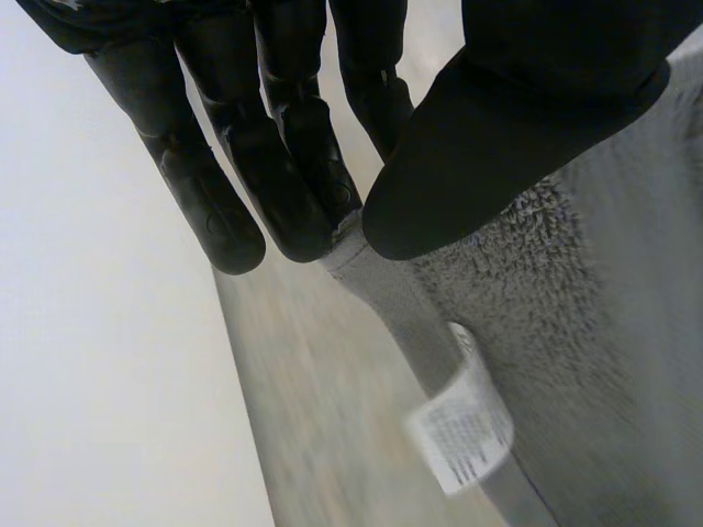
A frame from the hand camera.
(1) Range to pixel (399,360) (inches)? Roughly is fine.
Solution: 22 inches
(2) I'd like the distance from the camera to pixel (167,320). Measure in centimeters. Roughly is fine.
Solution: 56 centimeters
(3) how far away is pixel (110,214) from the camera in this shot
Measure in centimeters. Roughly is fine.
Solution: 57 centimeters
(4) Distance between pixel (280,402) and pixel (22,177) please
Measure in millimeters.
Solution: 417 millimeters
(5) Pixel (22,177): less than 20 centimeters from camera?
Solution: no
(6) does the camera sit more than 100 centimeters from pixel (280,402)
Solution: no
